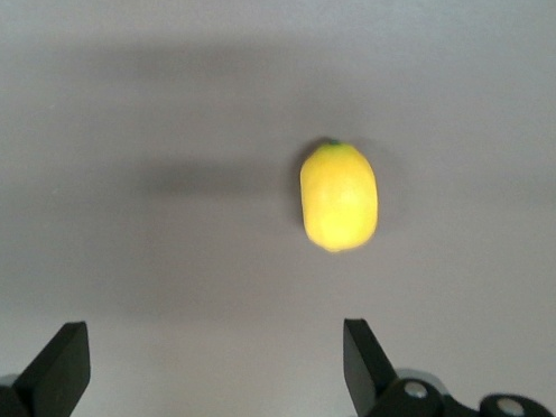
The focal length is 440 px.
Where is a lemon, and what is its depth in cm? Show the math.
Position in the image: (337, 184)
Opposite edges: (333, 140), (344, 249)
Apparent size = √((344 - 333)² + (249 - 140)²) = 110 px
Actual size ≈ 8.7 cm
Distance = focal length × actual size / apparent size = 440 × 8.7 / 110 = 34.8 cm
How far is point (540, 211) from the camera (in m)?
0.358
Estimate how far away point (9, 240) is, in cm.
43.4
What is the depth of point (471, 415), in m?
0.102
